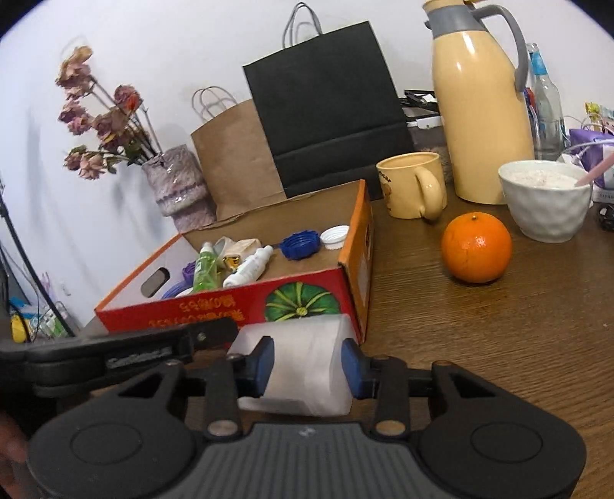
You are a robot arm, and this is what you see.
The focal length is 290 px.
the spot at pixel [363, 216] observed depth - 267 mm
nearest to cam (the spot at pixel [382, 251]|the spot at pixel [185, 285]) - the spot at pixel [382, 251]
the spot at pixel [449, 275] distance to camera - 245 mm
